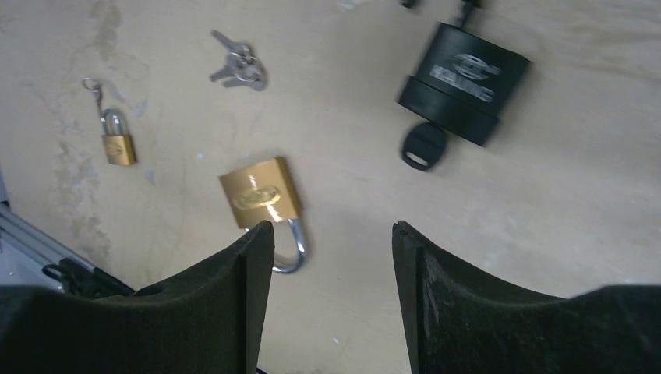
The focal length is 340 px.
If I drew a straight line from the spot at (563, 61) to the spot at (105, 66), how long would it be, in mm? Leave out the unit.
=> 388
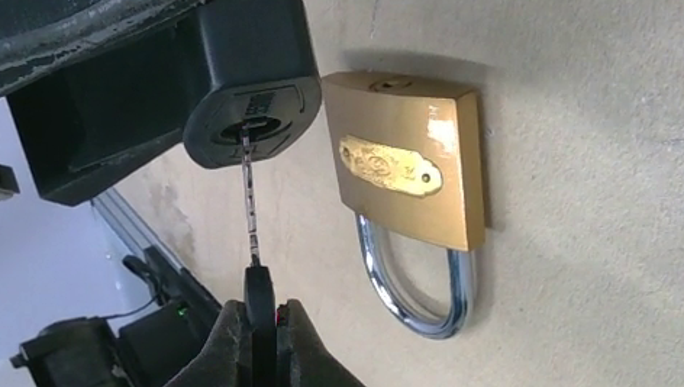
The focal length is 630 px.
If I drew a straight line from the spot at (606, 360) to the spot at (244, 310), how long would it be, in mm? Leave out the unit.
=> 118
